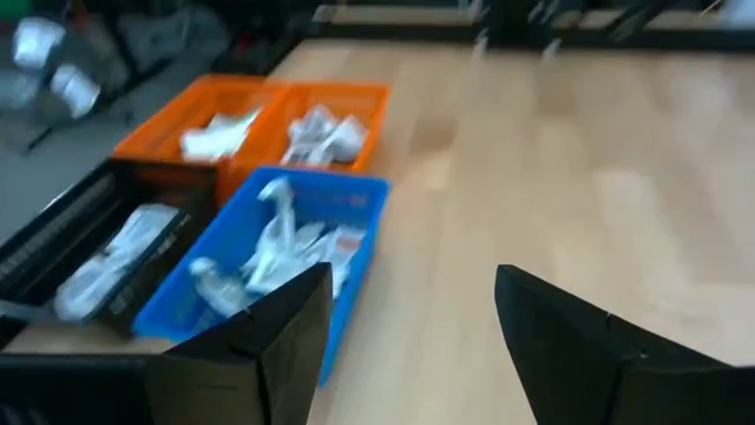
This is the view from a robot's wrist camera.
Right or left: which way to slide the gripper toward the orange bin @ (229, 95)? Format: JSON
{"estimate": "left"}
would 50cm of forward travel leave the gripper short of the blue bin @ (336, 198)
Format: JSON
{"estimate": false}
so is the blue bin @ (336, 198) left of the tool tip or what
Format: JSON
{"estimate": true}
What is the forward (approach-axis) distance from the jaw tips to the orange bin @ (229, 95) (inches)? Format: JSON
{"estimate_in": 14.2}
